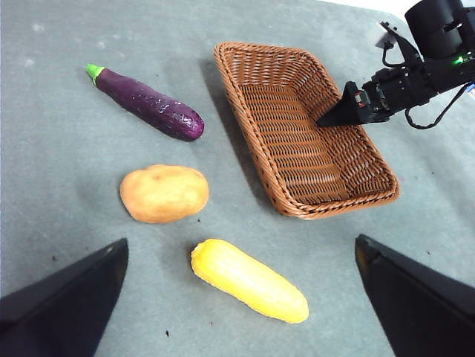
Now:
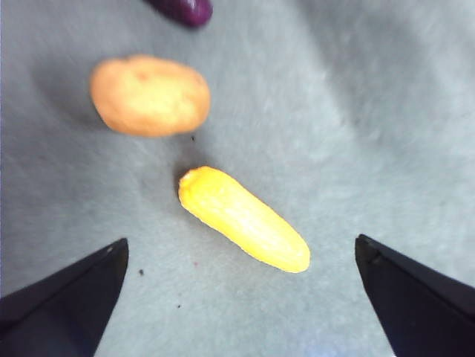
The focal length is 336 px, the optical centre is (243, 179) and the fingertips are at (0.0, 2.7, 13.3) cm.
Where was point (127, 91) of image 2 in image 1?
[146, 190]
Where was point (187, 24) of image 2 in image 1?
[187, 138]
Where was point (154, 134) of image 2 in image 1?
[168, 219]
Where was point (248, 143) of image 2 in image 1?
[243, 219]
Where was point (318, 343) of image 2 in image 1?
out of view
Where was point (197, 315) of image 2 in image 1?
out of view
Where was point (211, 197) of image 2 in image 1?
[216, 261]
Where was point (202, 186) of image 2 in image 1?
[209, 253]
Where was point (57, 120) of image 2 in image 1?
[96, 219]
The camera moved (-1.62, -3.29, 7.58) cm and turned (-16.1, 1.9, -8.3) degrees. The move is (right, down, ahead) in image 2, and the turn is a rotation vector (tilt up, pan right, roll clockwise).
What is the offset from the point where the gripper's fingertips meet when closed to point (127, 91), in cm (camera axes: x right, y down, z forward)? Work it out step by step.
Same point in image 1: (146, 190)
Lens distortion: small, but the shift is too small to rely on once the turn is undone
Depth by eye ≈ 24.0 cm
Right of the camera = (x - centre x) · depth / focal length = (127 - 243) · 24.0 / 336 = -8.3 cm
Down from the camera = (y - centre y) · depth / focal length = (91 - 179) · 24.0 / 336 = -6.3 cm
Offset = (right, down, depth) - fingertips = (-8.3, -6.3, 24.0) - (0.0, 2.7, 13.3) = (-8.3, -9.0, 10.7) cm
Between the fingers? no
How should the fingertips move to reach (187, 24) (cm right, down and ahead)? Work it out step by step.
Same point in image 1: (187, 138)
Lens distortion: small
Without the rotation = (187, 138) rotated by (16.1, -1.9, 8.3) degrees = (185, 26)
Disparity in x = 185 - 187 = -2 px, too small to triangulate
Depth by eye ≈ 32.3 cm
Right of the camera = (x - centre x) · depth / focal length = (187 - 243) · 32.3 / 336 = -5.4 cm
Down from the camera = (y - centre y) · depth / focal length = (24 - 179) · 32.3 / 336 = -14.9 cm
Offset = (right, down, depth) - fingertips = (-5.4, -14.9, 32.3) - (0.0, 2.7, 13.3) = (-5.4, -17.6, 19.0) cm
Between the fingers? no
